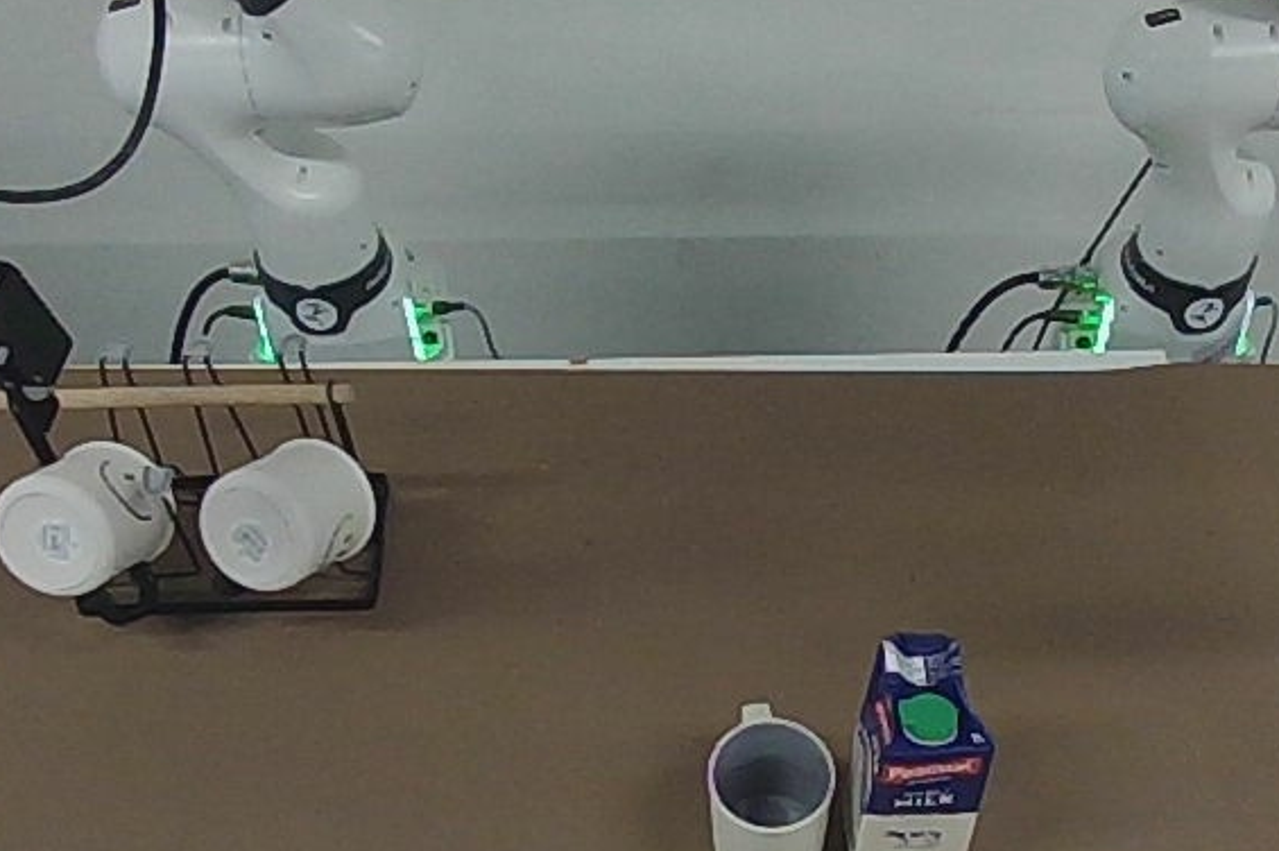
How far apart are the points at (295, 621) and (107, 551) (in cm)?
15.9
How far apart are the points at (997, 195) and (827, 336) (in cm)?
32.3
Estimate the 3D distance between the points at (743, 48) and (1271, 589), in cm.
97.8
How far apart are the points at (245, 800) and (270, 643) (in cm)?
13.8
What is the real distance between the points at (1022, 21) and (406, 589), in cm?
106.7
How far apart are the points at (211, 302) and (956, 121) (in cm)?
93.1
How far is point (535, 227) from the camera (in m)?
1.860
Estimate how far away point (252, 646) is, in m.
1.062
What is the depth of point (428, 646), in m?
1.065
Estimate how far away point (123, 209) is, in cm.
181.5
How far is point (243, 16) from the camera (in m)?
1.063
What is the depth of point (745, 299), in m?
1.987
